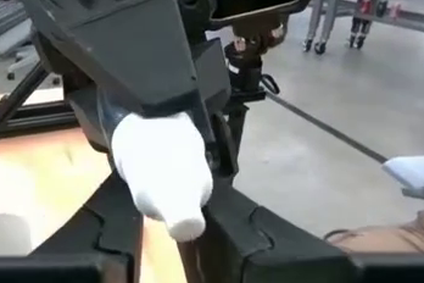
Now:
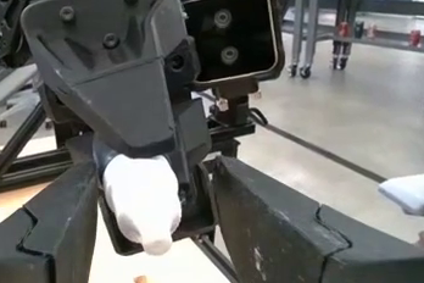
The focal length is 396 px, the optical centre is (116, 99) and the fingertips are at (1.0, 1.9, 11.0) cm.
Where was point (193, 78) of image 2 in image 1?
[208, 16]
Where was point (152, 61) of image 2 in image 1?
out of view
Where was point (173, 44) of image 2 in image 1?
out of view
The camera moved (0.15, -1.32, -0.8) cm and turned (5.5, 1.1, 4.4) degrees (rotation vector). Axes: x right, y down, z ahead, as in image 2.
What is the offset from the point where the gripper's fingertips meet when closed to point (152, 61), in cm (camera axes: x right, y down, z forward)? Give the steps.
In image 1: out of view, so can't triangulate
Depth: about 13.0 cm
Right of the camera = (x - centre x) * depth / focal length = (152 - 116) * 13.0 / 396 = 1.2 cm
Down from the camera = (y - centre y) * depth / focal length = (61 - 99) * 13.0 / 396 = -1.2 cm
From the fingertips = (right, down, depth) - fingertips = (1.2, -1.2, 13.0) - (1.0, 1.9, 11.0) = (0.2, -3.1, 2.0) cm
Between the fingers? no
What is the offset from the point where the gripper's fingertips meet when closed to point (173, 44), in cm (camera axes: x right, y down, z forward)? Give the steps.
In image 1: out of view, so can't triangulate
Depth: about 14.4 cm
Right of the camera = (x - centre x) * depth / focal length = (173 - 116) * 14.4 / 396 = 2.1 cm
Down from the camera = (y - centre y) * depth / focal length = (44 - 99) * 14.4 / 396 = -2.0 cm
From the fingertips = (right, down, depth) - fingertips = (2.1, -2.0, 14.4) - (1.0, 1.9, 11.0) = (1.1, -3.9, 3.4) cm
Between the fingers? no
